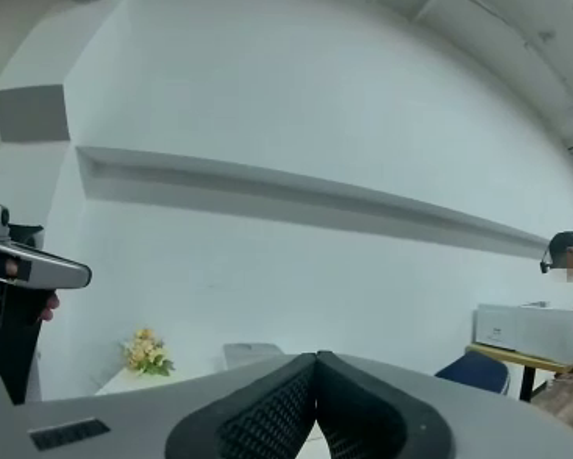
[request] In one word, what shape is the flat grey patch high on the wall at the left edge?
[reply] Rectangular
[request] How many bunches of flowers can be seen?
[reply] There is one bunch of flowers.
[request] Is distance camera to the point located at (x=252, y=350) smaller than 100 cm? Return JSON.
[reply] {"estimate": true}
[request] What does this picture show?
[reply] It shows a white-walled room seen past a black gripper, with a bunch of flowers, a dark blue chair and a person partly in view at the right edge.
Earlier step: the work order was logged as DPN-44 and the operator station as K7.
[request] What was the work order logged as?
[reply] It was DPN-44.
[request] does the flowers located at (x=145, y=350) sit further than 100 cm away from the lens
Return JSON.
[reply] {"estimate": false}
